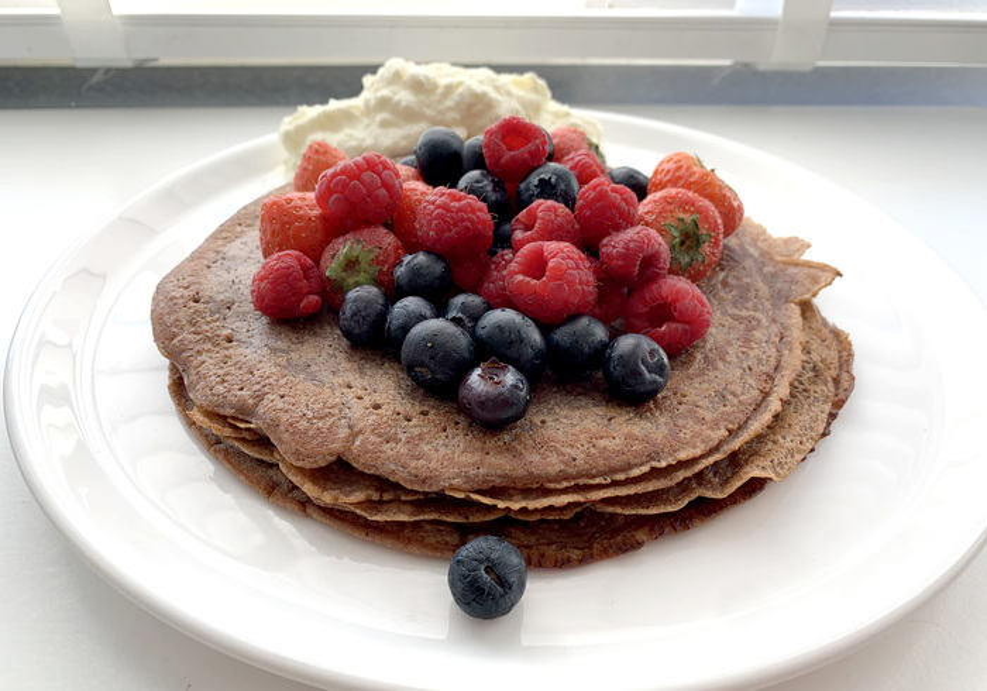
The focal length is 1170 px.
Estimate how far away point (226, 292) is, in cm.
28.3
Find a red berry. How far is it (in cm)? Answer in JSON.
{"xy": [685, 230], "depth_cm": 28.1}
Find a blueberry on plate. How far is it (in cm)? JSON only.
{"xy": [487, 577], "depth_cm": 22.0}
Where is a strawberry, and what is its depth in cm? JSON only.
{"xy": [700, 185], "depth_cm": 30.0}
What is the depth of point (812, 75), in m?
0.477
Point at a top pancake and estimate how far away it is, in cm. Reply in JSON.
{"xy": [423, 426], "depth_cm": 24.8}
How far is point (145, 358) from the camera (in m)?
0.279
